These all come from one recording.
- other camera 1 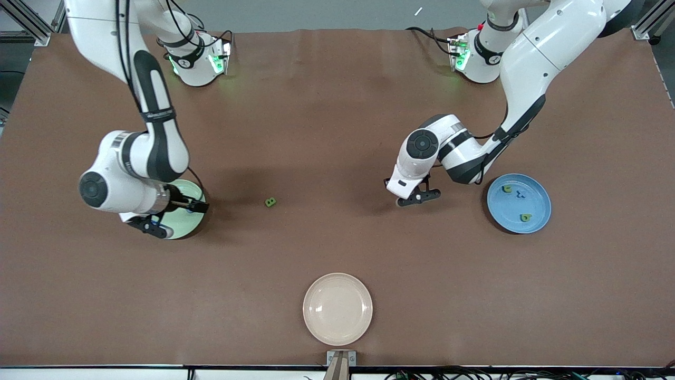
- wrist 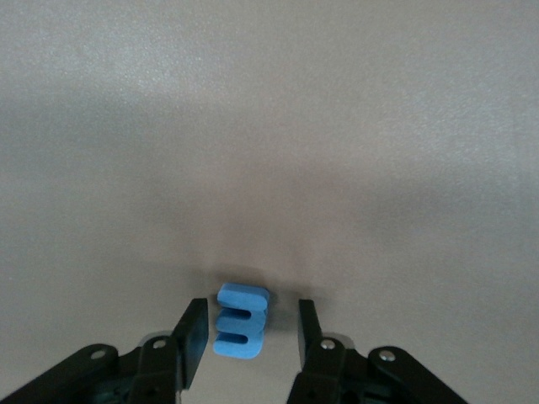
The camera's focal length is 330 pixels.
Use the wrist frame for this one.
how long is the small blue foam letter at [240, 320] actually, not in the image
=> It measures roughly 3.6 cm.
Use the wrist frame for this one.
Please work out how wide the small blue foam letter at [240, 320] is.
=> Just about 2.3 cm.
